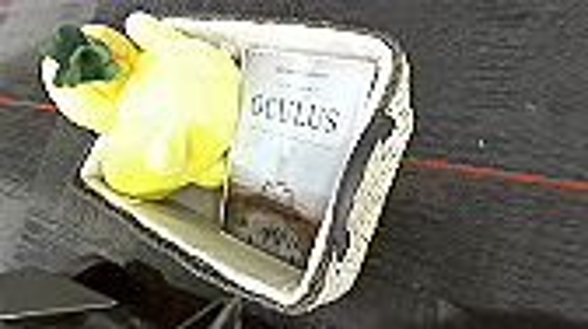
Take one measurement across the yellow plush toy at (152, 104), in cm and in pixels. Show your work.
True size ≈ 19.4 cm
Edge pixels: (73, 121), (234, 88)
Apparent size = √((234 − 73)² + (121 − 88)²) = 164 px
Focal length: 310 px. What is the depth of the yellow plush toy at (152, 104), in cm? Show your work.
Depth = focal length × true size / apparent size = 310 × 19.4 / 164 = 36.7 cm
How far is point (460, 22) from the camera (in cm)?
44.3
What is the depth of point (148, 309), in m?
0.540
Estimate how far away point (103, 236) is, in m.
0.628
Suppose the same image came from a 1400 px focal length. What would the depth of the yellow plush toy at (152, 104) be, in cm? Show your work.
Depth = focal length × true size / apparent size = 1400 × 19.4 / 164 = 165.6 cm
